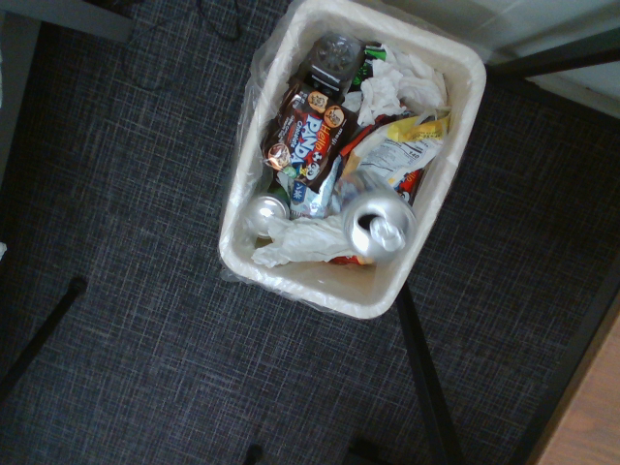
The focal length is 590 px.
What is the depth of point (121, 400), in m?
1.231
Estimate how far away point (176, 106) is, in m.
1.071
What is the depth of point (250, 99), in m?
0.678
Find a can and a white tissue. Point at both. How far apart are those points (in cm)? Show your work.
Can: at (265, 207), depth ≈ 72.3 cm
White tissue: at (304, 239), depth ≈ 72.3 cm
Difference in the image plane ≈ 6.2 cm
Depth difference = 72.3 - 72.3 = 0.0 cm
Total distance = √(difference in the image plane² + depth difference²) = √(6.2² + 0.0²) = 6.2 cm
